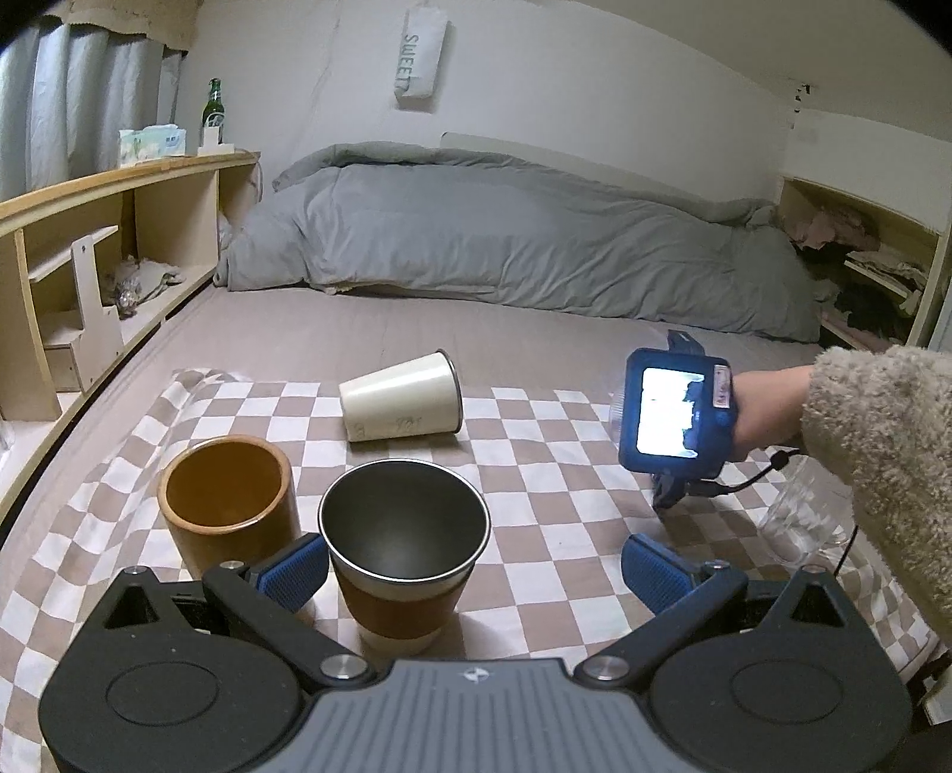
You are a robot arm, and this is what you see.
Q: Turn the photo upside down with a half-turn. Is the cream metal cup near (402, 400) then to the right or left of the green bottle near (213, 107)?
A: Left
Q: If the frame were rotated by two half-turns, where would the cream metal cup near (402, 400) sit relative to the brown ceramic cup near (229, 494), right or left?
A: Right
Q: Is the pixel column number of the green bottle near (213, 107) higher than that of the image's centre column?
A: No
